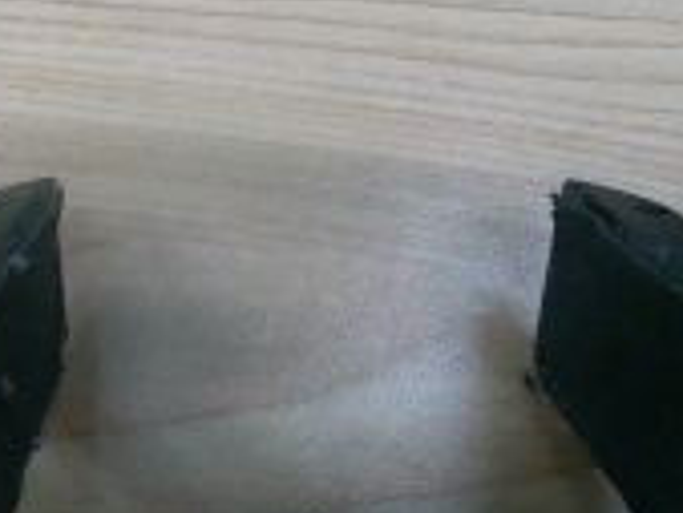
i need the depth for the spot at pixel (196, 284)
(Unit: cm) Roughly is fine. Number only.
11
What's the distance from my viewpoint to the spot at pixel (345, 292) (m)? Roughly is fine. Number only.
0.11
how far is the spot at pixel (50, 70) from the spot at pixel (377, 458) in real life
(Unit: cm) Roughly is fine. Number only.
7
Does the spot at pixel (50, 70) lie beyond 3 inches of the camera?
yep
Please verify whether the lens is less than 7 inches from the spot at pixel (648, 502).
yep
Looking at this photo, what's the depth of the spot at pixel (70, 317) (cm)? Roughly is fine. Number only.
11
